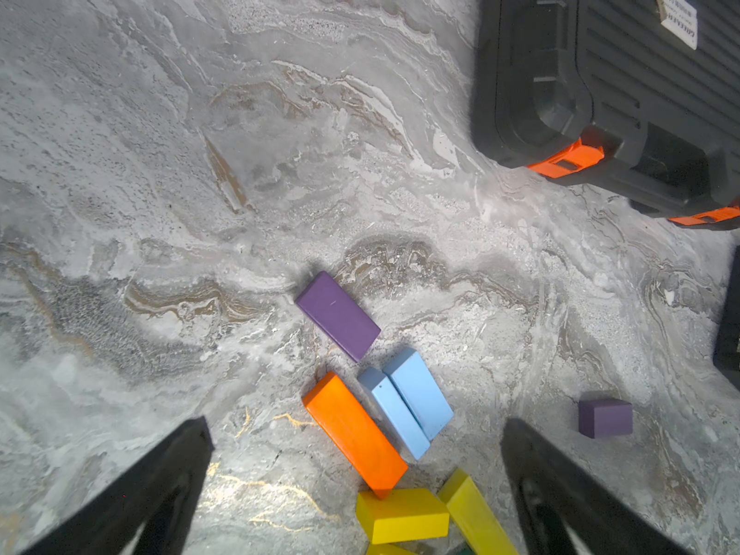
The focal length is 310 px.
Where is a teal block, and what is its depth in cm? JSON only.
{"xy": [406, 371], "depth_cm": 23.2}
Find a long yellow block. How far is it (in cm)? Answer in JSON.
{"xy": [406, 517], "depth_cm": 21.0}
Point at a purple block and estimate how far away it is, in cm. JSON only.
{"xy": [323, 301], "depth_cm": 21.4}
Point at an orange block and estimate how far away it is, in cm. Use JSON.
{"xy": [332, 405], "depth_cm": 21.1}
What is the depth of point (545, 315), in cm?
30.9
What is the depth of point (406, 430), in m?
0.214
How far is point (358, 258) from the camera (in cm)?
24.2
